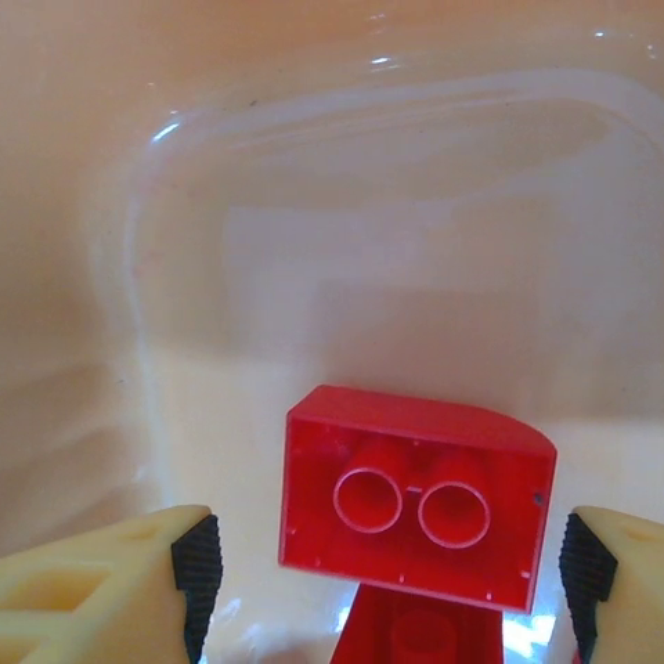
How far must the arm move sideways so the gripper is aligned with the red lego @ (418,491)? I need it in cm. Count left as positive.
-0.5
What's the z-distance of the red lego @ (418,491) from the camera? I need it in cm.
9.7
